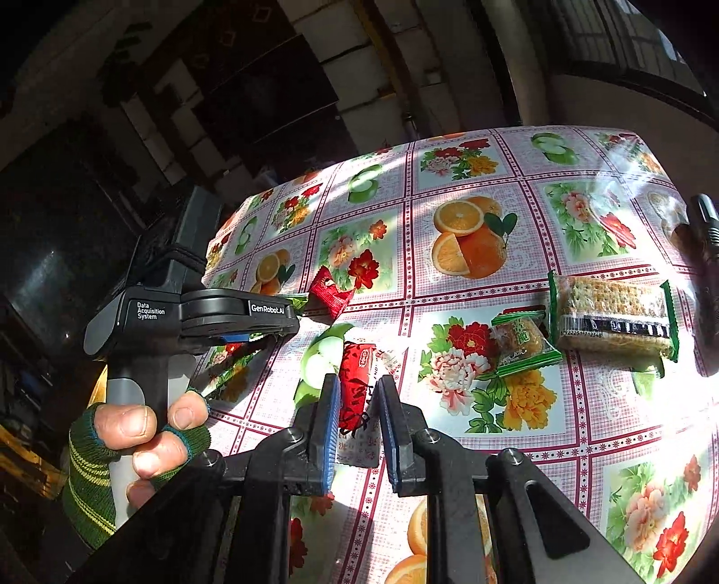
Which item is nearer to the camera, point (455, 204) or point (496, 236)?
point (496, 236)

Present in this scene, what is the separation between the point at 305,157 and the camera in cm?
221.3

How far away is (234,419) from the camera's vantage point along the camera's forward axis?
22.0 cm

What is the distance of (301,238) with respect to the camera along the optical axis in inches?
13.61

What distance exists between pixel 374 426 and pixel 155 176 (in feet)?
11.84

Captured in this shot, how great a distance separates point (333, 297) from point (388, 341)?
0.07 metres

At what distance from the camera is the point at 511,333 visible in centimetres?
15.5

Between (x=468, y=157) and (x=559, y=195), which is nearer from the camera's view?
(x=559, y=195)

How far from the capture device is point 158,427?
0.12 meters

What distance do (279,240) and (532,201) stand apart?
1.053ft

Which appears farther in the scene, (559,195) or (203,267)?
(559,195)

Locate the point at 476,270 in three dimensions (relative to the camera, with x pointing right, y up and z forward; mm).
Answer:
(98, 32, 207)

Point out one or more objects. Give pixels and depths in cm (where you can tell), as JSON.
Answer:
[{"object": "long cracker pack", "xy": [614, 315]}, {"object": "red-and-white snack packet", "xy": [355, 395], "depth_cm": 11.7}, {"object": "green fingerless glove", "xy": [84, 479]}, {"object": "small green-wrapped cake", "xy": [524, 344], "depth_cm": 14.0}]

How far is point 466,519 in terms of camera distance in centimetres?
4.4

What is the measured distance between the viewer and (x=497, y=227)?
0.686ft

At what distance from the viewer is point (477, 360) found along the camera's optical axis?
170 millimetres

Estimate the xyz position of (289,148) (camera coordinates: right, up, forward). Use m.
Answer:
(-0.602, 1.470, 2.158)

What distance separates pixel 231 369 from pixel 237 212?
0.44 meters
